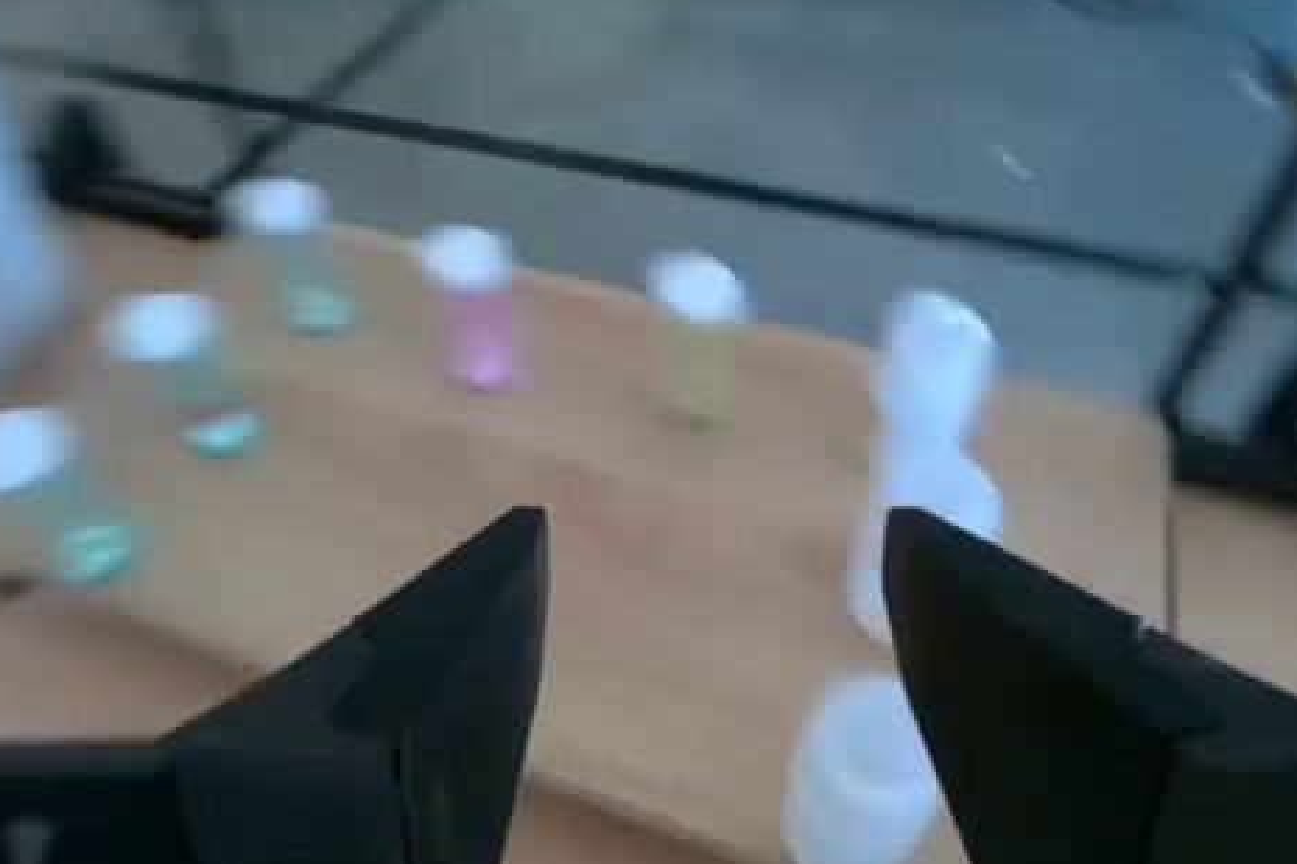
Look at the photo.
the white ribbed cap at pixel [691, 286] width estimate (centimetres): 3.0
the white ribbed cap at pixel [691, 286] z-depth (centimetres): 29.2
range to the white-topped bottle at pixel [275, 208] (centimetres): 33.2
